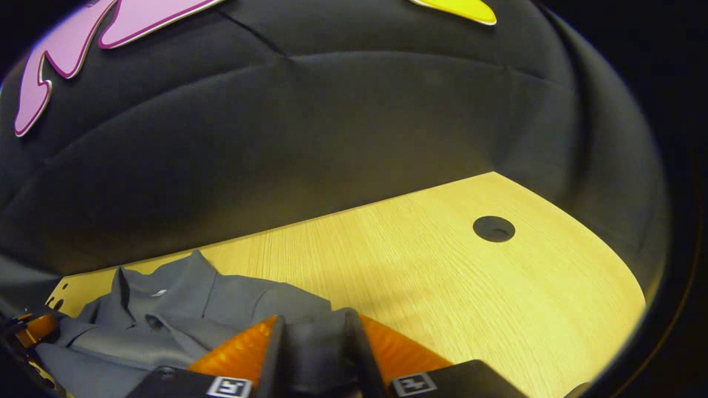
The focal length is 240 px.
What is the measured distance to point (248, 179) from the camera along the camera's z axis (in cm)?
24.4

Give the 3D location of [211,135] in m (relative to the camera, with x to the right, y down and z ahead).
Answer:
(-0.135, -0.075, 0.194)

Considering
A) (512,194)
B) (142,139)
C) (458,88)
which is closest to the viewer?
(142,139)

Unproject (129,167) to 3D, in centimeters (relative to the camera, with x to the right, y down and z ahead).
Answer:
(-23.8, -4.7, 16.9)

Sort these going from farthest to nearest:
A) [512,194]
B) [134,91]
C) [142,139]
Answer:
[512,194] → [142,139] → [134,91]

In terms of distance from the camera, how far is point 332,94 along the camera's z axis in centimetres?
21.4

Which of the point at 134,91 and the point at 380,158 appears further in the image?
the point at 380,158

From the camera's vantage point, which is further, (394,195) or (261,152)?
(394,195)

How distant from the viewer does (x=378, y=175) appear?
12.03 inches

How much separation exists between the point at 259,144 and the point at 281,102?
54mm

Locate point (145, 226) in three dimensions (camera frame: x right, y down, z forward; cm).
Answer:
(-27.4, 3.6, 22.2)

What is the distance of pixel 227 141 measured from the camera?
206 mm

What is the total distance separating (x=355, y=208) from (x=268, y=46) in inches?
9.91

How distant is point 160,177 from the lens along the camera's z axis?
194mm

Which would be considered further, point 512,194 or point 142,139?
point 512,194

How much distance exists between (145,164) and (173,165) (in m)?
0.034

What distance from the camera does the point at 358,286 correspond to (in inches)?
7.98

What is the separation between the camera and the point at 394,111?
9.90 inches

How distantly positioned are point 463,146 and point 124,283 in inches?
21.86

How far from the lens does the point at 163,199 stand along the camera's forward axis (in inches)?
8.36

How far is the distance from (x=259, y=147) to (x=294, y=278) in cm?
15.8

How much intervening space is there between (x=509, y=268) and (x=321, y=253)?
0.666 ft

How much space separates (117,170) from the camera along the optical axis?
0.162 meters
